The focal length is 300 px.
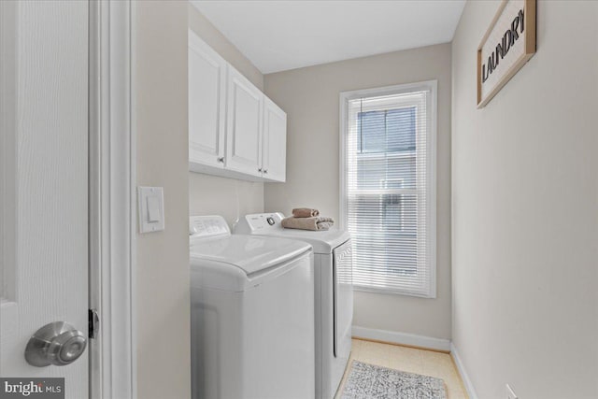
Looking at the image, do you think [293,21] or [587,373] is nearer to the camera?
[587,373]

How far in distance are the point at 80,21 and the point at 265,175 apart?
1831mm

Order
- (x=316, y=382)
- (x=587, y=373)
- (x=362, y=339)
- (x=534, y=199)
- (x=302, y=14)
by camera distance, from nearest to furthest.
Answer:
(x=587, y=373) < (x=534, y=199) < (x=316, y=382) < (x=302, y=14) < (x=362, y=339)

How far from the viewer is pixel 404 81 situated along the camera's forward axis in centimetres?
261

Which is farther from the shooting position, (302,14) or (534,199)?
(302,14)

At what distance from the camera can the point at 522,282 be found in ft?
3.74

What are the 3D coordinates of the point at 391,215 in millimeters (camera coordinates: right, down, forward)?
(837, 143, 2666)

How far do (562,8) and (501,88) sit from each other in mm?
490

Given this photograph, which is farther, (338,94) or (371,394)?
(338,94)

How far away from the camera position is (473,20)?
1.82 metres

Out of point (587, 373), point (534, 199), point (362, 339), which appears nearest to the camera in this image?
point (587, 373)

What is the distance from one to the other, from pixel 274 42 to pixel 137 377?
8.17 feet

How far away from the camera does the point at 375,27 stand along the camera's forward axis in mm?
2283

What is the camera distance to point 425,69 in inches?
101

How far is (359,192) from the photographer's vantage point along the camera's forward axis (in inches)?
108

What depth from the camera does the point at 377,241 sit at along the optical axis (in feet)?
8.84

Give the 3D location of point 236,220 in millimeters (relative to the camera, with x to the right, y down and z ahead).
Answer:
(-514, 178, 2447)

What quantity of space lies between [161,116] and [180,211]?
27 centimetres

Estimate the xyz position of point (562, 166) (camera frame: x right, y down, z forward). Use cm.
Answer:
(79, -10, 88)

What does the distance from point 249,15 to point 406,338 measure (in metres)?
2.88

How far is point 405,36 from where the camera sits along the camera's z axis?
7.89ft

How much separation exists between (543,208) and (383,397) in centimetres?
157

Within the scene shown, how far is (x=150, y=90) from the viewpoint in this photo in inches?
30.4
